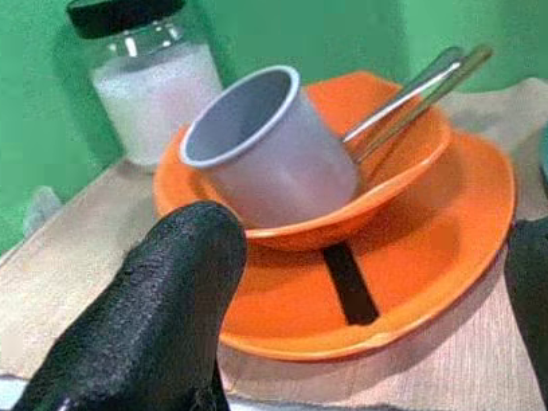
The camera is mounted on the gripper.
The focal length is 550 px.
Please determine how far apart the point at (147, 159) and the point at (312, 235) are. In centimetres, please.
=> They're about 24 cm apart.
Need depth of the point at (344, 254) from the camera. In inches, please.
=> I'd say 13 in.
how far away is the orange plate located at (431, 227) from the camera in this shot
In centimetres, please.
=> Maybe 31 cm.
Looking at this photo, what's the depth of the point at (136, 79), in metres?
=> About 0.45 m from the camera.
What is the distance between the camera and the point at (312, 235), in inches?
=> Somewhere near 11 in.
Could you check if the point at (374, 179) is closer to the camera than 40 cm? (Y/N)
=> Y
